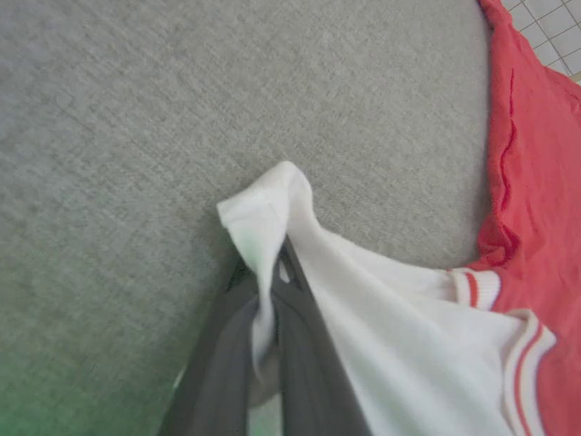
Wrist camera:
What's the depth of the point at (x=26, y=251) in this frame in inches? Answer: 2.8
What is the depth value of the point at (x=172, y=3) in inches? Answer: 4.1
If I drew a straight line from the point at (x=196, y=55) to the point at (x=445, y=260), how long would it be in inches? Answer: 4.9
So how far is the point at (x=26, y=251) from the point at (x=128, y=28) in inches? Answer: 2.7
